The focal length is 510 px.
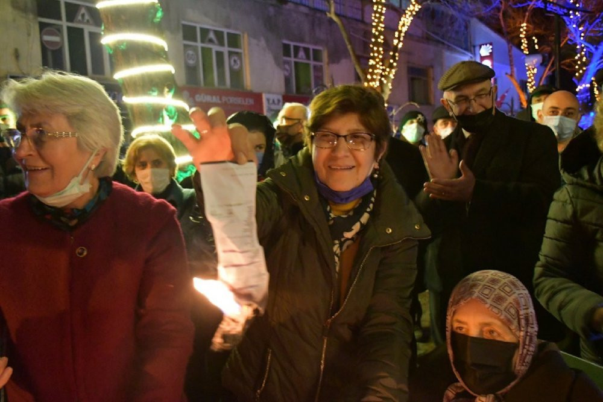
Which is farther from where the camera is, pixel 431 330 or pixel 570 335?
pixel 431 330

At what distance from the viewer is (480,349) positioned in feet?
7.55

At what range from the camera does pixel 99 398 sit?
190 centimetres

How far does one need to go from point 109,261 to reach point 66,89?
691mm

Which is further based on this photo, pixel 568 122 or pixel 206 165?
pixel 568 122

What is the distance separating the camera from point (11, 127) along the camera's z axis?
7.38ft

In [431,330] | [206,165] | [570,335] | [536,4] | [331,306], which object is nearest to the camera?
[206,165]

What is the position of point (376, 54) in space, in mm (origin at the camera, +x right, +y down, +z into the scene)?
(2872, -5617, 19406)

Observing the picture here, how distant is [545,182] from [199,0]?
49.7 feet

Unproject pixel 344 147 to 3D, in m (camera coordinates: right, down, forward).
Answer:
(0.20, -0.25, 2.36)

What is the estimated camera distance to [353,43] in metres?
22.5

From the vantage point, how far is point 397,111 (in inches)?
859

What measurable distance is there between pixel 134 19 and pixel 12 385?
4.47 m

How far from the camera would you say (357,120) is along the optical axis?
7.82 feet

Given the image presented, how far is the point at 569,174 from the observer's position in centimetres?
270

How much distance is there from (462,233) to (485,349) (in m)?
1.13

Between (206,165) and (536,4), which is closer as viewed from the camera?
(206,165)

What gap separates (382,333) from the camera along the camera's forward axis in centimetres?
216

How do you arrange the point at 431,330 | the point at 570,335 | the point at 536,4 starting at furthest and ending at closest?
the point at 536,4 → the point at 431,330 → the point at 570,335

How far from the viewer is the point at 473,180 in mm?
3012

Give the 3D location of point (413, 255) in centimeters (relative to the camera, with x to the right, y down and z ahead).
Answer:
(51, 25, 230)

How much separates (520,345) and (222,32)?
16.6m

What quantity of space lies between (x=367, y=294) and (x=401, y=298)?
169 mm
